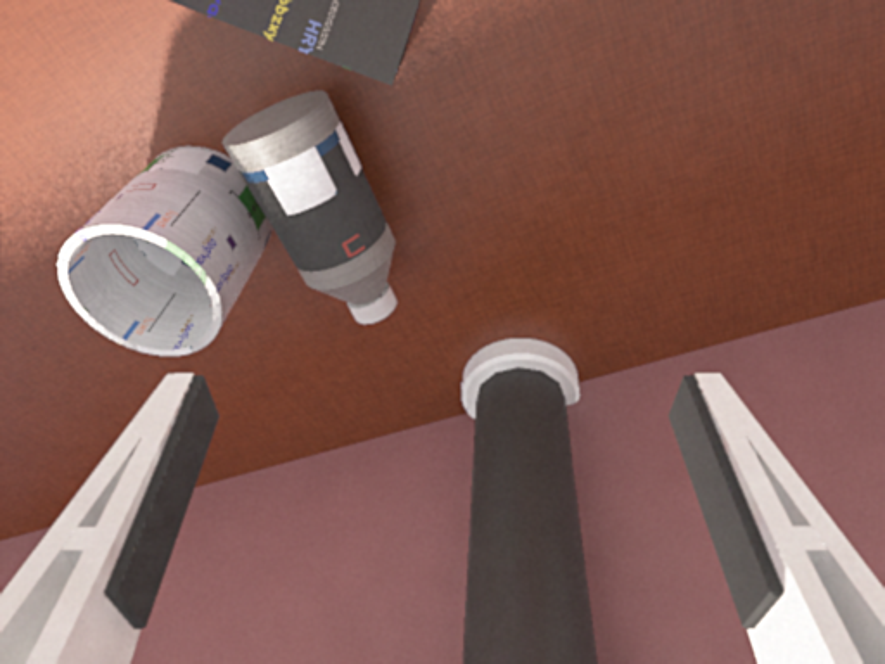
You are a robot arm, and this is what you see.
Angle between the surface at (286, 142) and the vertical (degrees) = 66
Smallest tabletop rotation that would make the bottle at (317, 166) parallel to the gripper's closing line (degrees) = 70
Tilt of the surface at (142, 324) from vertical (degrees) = 0
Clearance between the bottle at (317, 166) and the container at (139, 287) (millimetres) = 14
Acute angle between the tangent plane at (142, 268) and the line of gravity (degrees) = 0
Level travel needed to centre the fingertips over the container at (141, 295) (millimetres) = 216
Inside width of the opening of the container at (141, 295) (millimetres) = 78
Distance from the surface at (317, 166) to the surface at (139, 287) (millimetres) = 149
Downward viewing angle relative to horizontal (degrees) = 50
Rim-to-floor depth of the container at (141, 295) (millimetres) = 94
